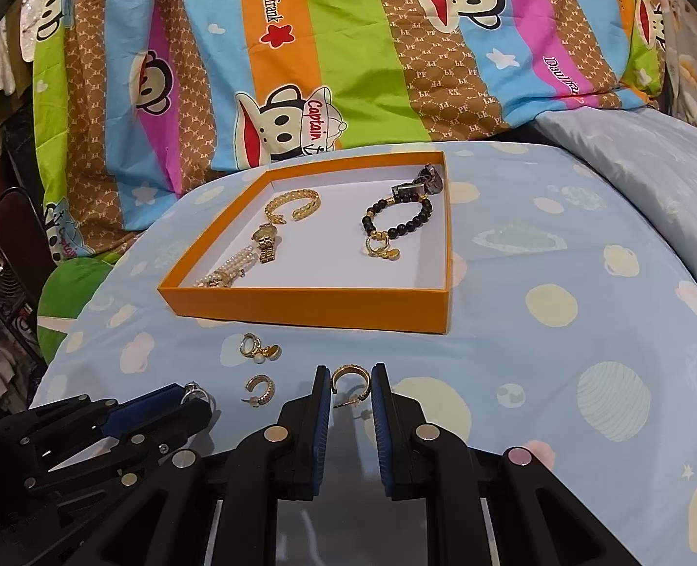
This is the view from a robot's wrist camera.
As seen in the photo, which lies farther from the camera: the spot at pixel [320, 237] or the spot at pixel [392, 478]?
The spot at pixel [320, 237] lies farther out.
From this vantage point, how far off is the spot at pixel [219, 219] (mm)?
The spot at pixel [219, 219] sits about 269 millimeters away.
I need to know: is the spot at pixel [494, 185] over 200 millimeters from the camera? Answer yes or no.
Yes.
Where along the depth axis is the spot at pixel [392, 485], counting from the camera (mm)?
Estimated at 62 millimeters.
In terms of distance from the camera, by what margin does the spot at pixel [495, 174] exceed the spot at pixel [363, 476] (mm)?
The gap is 174 millimeters.
